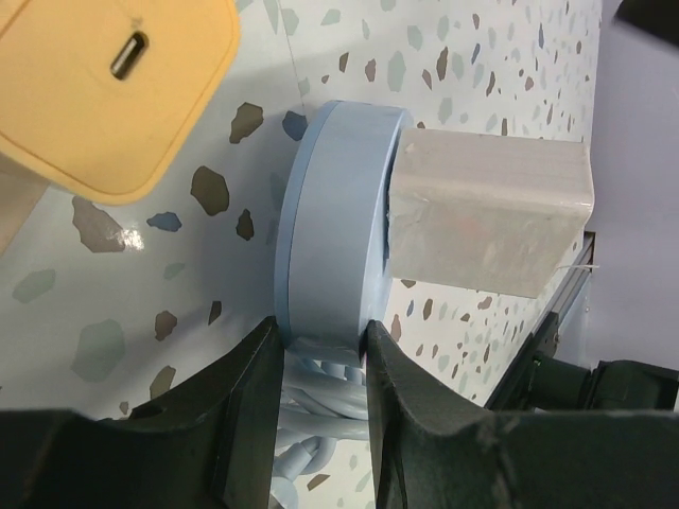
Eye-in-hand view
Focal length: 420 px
(1) If this image were displayed normally, would the pale grey block at pixel (488, 217) show up on the right or left half?
Solution: Right
(2) Suppose a hand presses on the camera-view left side of the pale grey block at pixel (488, 217) and shoves it sideways; will the pale grey block at pixel (488, 217) go toward the gripper or away from the gripper?
Solution: Away from the gripper
